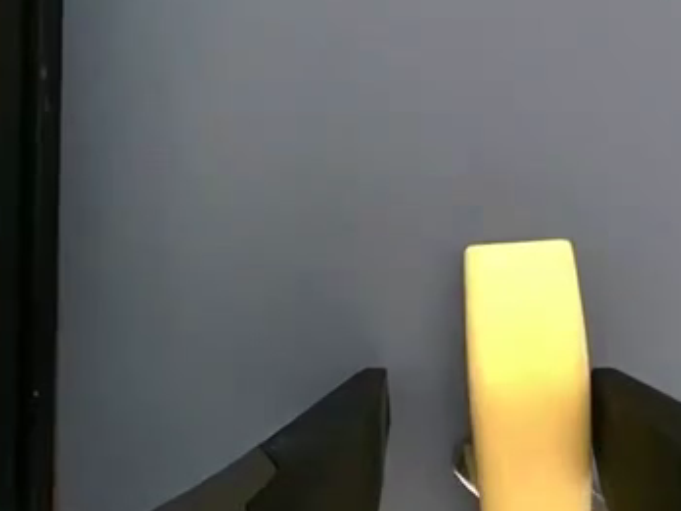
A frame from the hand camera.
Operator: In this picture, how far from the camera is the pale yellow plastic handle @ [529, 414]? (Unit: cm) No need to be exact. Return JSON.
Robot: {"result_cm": 9}
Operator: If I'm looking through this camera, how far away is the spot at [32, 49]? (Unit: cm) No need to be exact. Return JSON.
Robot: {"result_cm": 10}
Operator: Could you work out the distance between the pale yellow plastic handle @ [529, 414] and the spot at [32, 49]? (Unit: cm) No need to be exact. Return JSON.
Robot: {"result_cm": 9}
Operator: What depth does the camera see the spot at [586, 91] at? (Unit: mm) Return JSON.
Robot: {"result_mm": 104}
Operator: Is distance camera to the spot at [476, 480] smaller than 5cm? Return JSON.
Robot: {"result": false}
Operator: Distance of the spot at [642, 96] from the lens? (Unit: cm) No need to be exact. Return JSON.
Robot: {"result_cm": 10}
